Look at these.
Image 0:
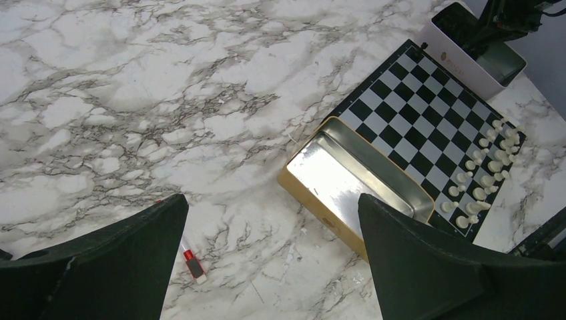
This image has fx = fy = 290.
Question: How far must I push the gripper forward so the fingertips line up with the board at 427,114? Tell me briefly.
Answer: About 29.8 centimetres along the axis.

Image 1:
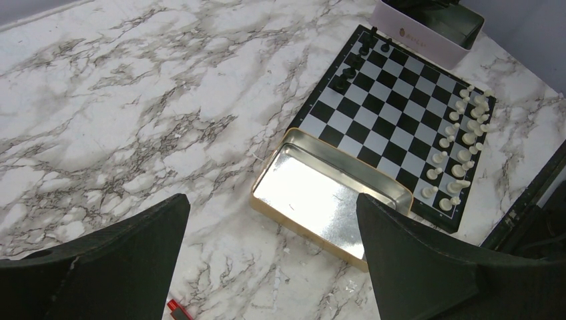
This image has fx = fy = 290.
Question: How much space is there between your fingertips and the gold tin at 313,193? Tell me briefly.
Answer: About 26.6 centimetres.

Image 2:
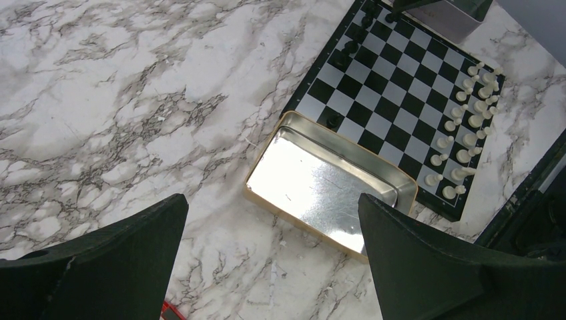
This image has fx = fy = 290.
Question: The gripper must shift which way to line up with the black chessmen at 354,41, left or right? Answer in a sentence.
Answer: I'd say right.

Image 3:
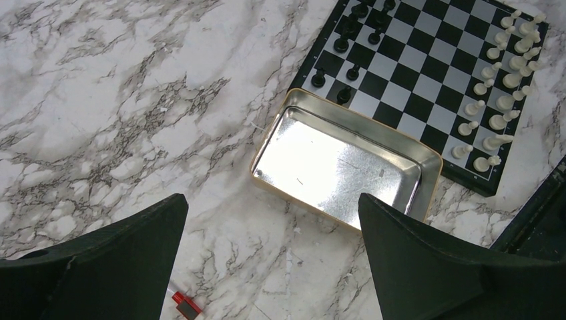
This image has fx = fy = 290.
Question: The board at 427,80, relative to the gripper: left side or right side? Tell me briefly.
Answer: My answer: right.

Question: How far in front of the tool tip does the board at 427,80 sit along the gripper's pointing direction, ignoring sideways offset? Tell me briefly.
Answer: Still 24.3 centimetres.

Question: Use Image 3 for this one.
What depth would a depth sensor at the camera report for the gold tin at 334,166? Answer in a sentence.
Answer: It's about 35.5 centimetres away.

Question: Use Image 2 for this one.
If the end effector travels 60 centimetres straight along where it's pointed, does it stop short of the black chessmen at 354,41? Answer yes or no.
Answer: No.

